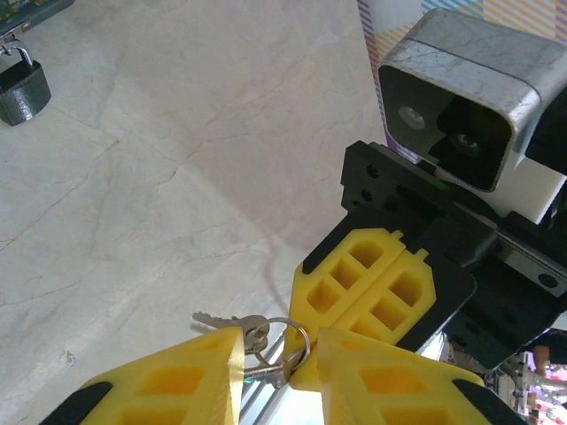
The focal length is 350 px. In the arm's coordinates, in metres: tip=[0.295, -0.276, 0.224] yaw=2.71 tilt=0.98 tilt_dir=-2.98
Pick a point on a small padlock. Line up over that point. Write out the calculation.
Small padlock: at (22, 91)
Going straight down, the gripper lands at: (32, 275)
Gap right in the image: about -0.014 m
Gap up in the image: about 0.108 m
Image right, in the arm's axes = (cos(yaw), sin(yaw)) = (cos(2.71), sin(2.71)) = (-0.908, 0.418)
Image up, in the arm's axes = (-sin(yaw), cos(yaw)) = (-0.418, -0.908)
Move = gap right * image right + gap up * image up = -0.014 * (-0.908, 0.418) + 0.108 * (-0.418, -0.908) = (-0.032, -0.104) m
Goal = tip + move = (0.295, -0.276) + (-0.032, -0.104) = (0.263, -0.380) m
Distance to move = sqrt((-0.032)^2 + (-0.104)^2) = 0.109 m
Already lined up (within 0.02 m)? 0.109 >= 0.02, so no
